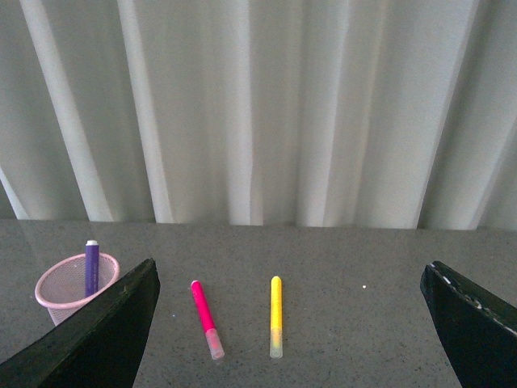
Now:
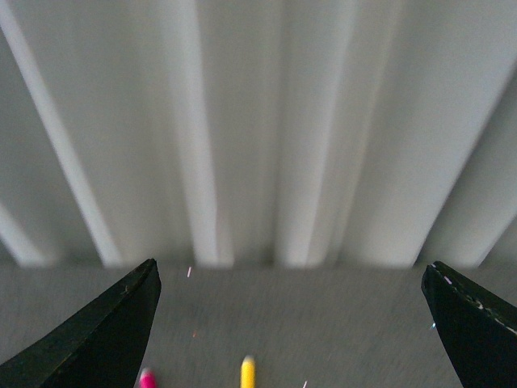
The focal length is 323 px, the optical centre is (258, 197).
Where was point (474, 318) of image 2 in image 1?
on the gripper
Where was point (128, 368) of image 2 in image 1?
on the gripper
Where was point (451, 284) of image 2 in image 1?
on the gripper
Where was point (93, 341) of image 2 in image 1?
on the gripper
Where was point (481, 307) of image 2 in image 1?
on the gripper
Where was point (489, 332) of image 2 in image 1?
on the gripper
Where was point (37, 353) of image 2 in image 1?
on the gripper
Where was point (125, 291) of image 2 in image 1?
on the gripper
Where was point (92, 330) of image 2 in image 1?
on the gripper
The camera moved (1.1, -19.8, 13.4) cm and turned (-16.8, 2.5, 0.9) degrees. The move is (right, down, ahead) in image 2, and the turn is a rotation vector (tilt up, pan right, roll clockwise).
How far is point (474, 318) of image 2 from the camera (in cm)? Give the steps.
Match in image 1: it moves with the camera, so can't triangulate
Estimated depth ≈ 7.7 cm
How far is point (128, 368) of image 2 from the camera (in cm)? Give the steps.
Match in image 1: it moves with the camera, so can't triangulate
Estimated depth ≈ 8.3 cm
